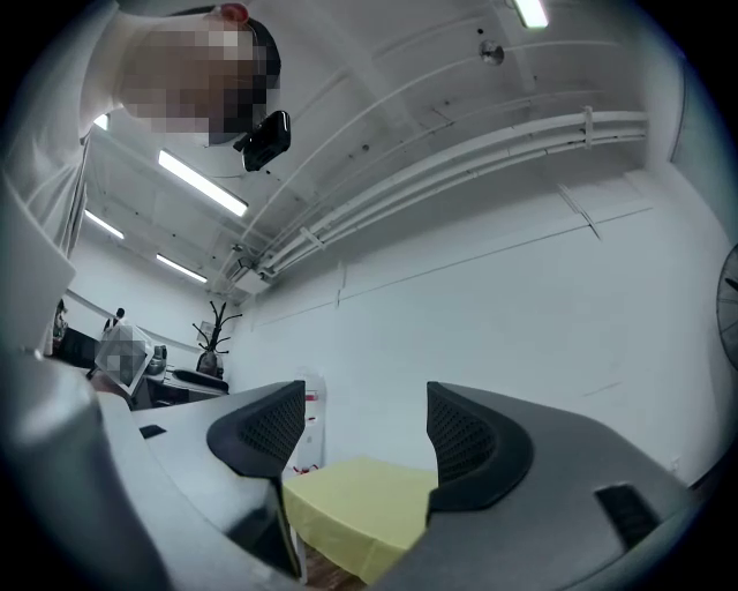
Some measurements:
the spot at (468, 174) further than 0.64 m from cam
yes
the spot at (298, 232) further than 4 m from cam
no
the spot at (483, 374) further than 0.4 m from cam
yes
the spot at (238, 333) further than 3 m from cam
yes
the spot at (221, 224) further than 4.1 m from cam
no
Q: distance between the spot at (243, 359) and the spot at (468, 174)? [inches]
around 172.9 in
